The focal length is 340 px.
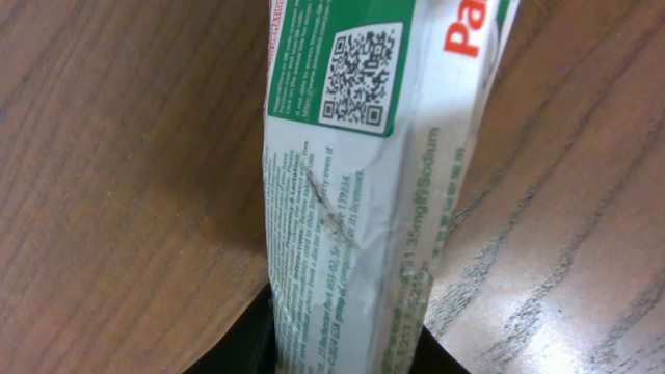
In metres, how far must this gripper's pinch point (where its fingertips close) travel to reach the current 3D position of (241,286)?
0.037

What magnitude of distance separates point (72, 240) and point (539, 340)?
0.165 m

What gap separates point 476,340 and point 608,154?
6.6 centimetres

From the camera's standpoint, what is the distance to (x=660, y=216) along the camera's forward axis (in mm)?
90

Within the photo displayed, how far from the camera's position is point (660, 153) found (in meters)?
0.087

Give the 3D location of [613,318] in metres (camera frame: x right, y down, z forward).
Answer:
(0.083, 0.039, 0.097)

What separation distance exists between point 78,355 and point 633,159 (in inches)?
8.06

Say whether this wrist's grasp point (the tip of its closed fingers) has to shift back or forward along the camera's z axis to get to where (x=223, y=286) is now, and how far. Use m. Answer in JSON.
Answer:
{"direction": "forward", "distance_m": 0.023}

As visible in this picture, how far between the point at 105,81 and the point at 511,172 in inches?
5.09

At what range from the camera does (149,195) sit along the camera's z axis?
11.6cm

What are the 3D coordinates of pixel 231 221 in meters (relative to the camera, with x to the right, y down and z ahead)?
(-0.033, 0.012, 0.112)

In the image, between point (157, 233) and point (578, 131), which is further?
point (157, 233)

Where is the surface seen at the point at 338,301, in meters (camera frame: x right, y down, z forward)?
(0.002, 0.021, 0.061)

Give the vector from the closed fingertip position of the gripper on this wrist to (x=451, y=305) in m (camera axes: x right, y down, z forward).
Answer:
(0.038, 0.003, 0.010)

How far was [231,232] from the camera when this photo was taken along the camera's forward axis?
113mm

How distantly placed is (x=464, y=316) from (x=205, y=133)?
3.95 inches

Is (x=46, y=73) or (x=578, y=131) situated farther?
(x=46, y=73)

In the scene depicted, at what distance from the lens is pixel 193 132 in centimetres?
10.8

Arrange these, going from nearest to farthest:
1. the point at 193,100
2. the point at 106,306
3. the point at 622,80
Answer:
the point at 622,80, the point at 193,100, the point at 106,306

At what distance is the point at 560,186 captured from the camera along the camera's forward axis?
9.2 centimetres

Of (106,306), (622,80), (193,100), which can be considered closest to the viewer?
(622,80)

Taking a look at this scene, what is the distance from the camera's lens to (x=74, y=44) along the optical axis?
0.357ft

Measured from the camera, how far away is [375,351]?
2.29 inches

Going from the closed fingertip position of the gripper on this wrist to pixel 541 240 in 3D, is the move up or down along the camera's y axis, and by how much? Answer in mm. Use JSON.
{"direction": "up", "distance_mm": 19}

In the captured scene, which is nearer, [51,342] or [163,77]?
[163,77]

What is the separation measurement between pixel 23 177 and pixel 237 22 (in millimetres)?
100

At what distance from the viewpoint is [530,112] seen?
0.295 feet
